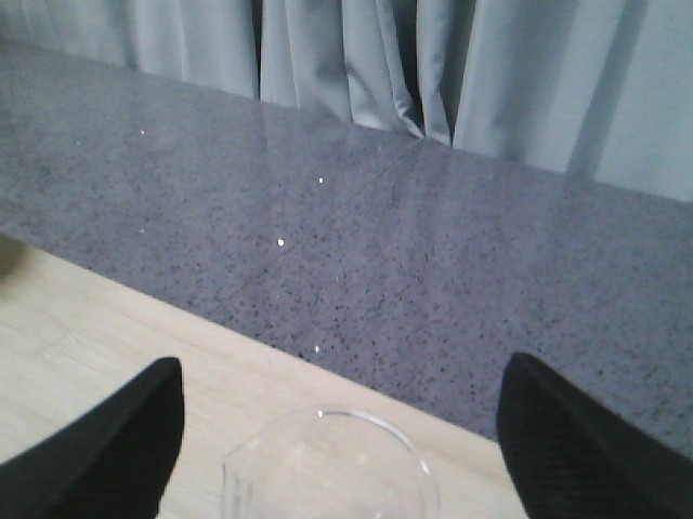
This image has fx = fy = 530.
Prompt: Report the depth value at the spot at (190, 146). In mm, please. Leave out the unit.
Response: 485

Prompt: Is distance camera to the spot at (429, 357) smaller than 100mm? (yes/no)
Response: No

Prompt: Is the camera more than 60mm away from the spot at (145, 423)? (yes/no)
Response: Yes

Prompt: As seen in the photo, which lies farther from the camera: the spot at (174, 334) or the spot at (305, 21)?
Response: spot at (305, 21)

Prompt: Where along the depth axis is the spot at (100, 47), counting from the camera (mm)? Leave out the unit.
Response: 694

